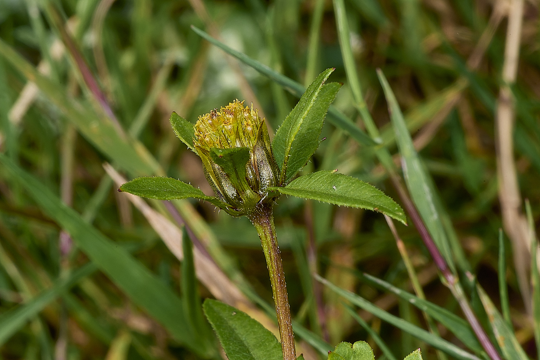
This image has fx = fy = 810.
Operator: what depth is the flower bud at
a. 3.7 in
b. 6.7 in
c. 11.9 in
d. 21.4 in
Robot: a
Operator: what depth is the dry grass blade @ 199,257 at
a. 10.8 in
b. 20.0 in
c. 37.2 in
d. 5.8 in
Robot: d
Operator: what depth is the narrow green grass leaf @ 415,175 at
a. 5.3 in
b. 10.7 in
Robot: a
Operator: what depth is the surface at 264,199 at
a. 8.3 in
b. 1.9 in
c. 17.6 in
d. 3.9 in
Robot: d
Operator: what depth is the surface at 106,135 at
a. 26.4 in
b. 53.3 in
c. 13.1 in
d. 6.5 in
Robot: d
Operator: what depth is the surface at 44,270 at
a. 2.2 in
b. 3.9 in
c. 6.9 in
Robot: c
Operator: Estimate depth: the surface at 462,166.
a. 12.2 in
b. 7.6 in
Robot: b
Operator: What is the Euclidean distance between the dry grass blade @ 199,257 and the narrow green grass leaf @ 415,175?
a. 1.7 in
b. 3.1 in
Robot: a
